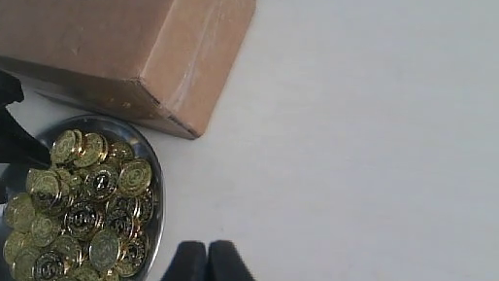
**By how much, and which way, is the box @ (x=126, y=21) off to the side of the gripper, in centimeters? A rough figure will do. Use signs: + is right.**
-5

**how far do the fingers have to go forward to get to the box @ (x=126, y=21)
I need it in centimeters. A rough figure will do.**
26

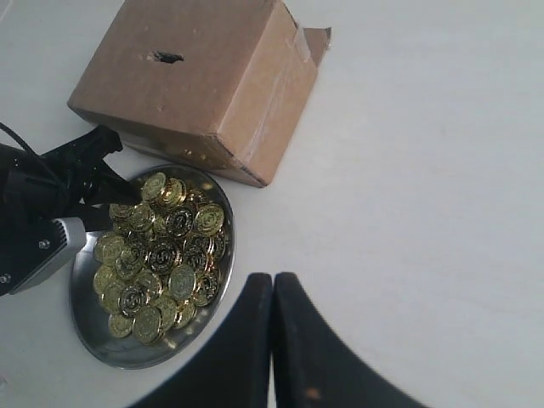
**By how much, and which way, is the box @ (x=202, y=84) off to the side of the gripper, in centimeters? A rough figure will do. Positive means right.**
-5

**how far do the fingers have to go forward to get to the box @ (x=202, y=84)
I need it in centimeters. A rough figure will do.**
26

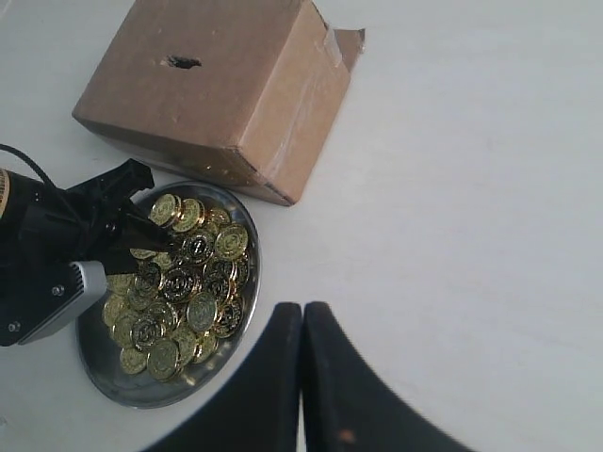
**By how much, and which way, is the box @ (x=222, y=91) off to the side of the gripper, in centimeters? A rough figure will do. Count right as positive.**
-5

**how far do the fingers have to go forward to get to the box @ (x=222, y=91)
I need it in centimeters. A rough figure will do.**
26

